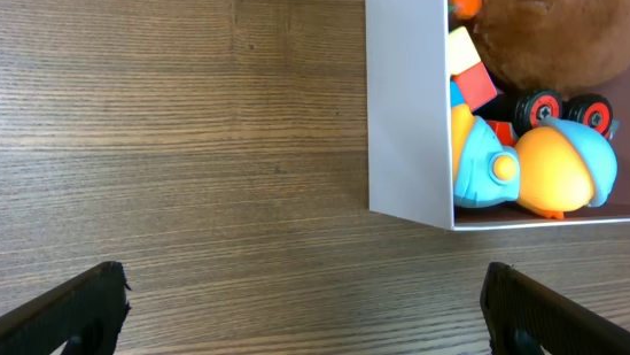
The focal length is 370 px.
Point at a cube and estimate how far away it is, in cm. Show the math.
Position in the image: (474, 84)
Opposite edges: (467, 69), (485, 103)
Size in the image = √((485 - 467)² + (103 - 69)²) = 38 px
Real size ≈ 2.4 cm
Depth = focal length · real size / size in the image = 370 · 2.4 / 38 = 23.4 cm
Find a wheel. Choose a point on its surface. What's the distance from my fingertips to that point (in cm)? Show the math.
Where the fingertips would meet: at (302, 281), depth ≈ 9.5 cm
Wheel: at (589, 112), depth ≈ 23.3 cm
Forward = object depth - fingertip depth = 23.3 - 9.5 = 13.8 cm
Right of the fingertips ≈ 18.0 cm
Down from the fingertips ≈ -5.7 cm
Straight-line distance = √(forward² + right² + down²) = √(13.8² + 18.0² + (-5.7)²) = 23.4 cm
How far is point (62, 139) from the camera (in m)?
0.216
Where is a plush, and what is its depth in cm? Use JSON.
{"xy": [561, 21], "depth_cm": 22.7}
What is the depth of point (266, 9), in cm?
25.1
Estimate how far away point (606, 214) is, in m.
0.207
